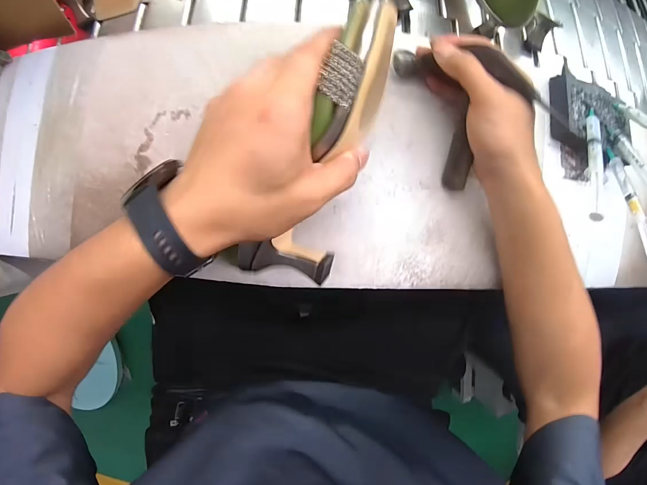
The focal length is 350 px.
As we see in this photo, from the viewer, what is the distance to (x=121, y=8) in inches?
12.44

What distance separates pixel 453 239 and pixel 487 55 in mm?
173

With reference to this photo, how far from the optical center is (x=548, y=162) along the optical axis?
0.324 m

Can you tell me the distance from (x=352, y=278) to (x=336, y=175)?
0.440 ft

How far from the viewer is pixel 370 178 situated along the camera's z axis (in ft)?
1.022

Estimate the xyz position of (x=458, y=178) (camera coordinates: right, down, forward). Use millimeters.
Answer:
(121, -57, 296)

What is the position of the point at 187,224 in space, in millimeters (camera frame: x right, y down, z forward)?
(-75, -10, 184)

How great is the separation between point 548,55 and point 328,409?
53.2 centimetres

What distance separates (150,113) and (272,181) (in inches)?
7.47

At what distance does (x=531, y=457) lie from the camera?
0.242 meters

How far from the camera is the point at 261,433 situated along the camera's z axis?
0.267m

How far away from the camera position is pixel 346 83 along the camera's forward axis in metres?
0.189

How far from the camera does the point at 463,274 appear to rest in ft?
1.072

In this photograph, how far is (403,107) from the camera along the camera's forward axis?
30.5 centimetres

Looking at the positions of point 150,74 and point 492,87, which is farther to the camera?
point 150,74

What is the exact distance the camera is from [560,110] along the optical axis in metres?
0.299

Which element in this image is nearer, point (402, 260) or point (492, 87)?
point (492, 87)

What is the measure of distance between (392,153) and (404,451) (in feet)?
0.889

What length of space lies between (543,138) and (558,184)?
5.5 cm

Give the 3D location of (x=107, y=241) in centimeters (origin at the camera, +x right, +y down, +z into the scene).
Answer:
(-13.2, -0.1, 18.7)
